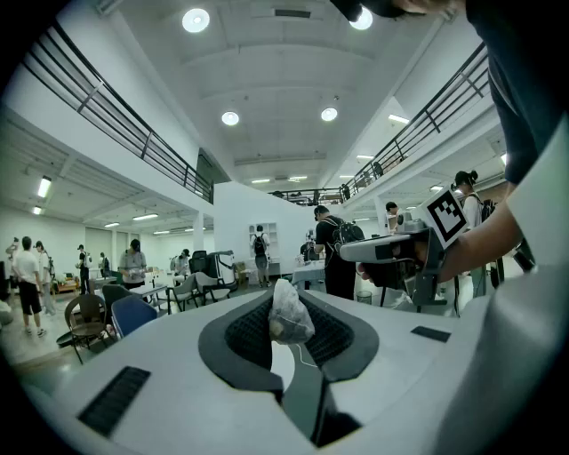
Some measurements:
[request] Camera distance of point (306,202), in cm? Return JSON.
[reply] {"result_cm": 733.3}
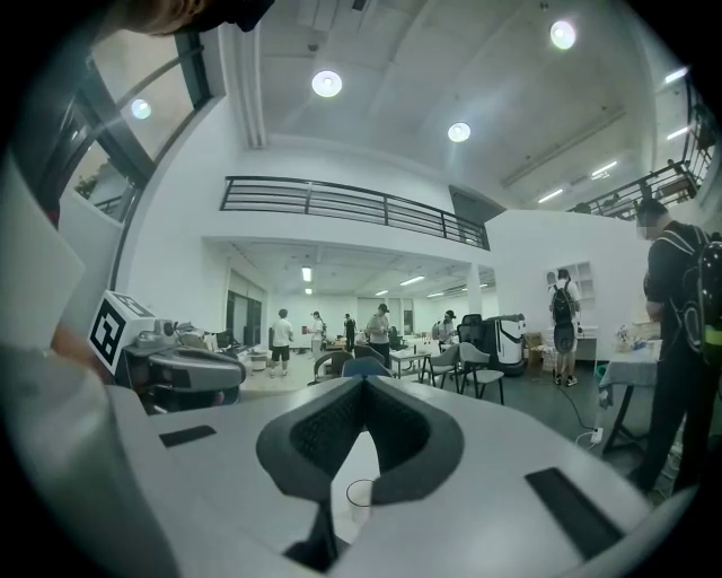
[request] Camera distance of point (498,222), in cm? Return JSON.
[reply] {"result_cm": 402.1}
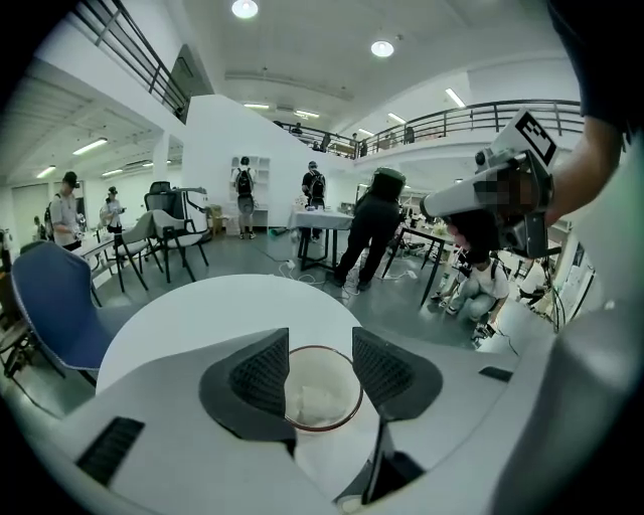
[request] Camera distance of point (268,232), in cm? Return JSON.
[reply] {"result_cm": 406.2}
